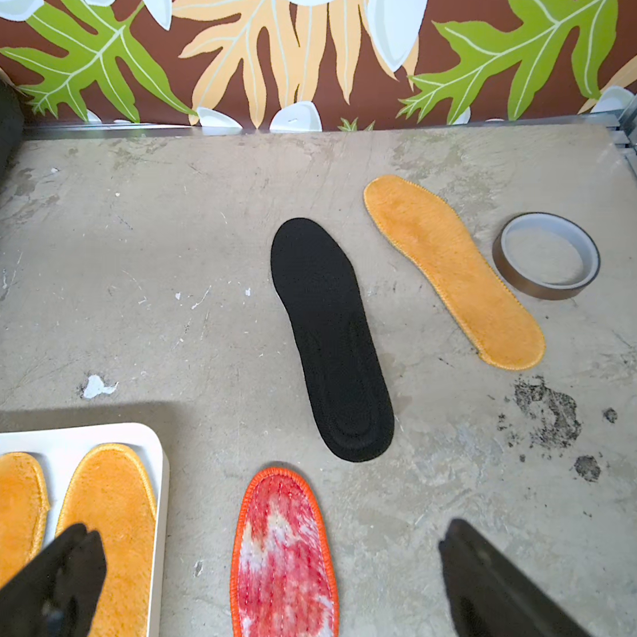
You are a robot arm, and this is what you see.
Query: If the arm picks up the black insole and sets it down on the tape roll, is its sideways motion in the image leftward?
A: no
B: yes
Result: A
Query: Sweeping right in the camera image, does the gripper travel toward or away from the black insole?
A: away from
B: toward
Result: B
